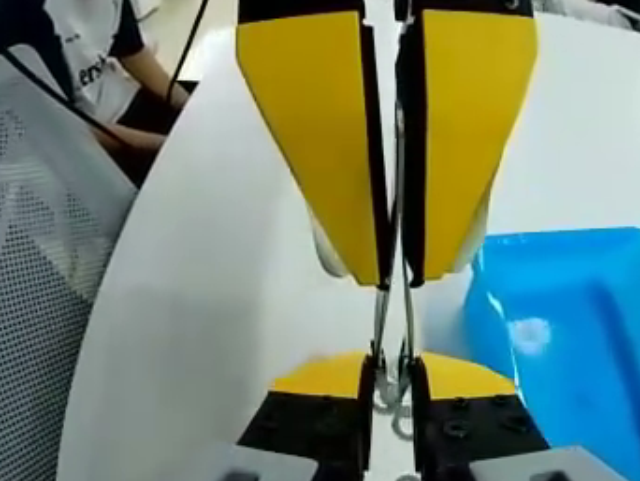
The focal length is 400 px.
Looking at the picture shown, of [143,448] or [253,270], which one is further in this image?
[253,270]

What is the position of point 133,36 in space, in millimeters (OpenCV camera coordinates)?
(-420, -403, 698)

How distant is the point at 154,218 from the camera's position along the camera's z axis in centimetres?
28.5

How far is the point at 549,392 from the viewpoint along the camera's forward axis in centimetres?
18.1

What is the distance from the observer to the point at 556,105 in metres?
0.362

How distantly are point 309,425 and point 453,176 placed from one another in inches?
2.27

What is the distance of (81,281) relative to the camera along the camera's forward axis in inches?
10.22

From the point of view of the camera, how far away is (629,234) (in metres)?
0.184

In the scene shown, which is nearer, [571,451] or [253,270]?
[571,451]

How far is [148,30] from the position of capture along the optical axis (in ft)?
8.084

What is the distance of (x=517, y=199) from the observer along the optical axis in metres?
0.278

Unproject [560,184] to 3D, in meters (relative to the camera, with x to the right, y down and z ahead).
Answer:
(0.200, -0.042, 0.285)

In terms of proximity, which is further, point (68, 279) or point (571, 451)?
point (68, 279)

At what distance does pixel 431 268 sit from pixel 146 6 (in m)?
3.553

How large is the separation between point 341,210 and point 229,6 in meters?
3.242

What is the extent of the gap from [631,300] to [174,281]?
0.956 ft

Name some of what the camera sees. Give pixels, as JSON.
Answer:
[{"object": "tweezers", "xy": [390, 326]}]

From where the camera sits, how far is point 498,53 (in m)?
0.055
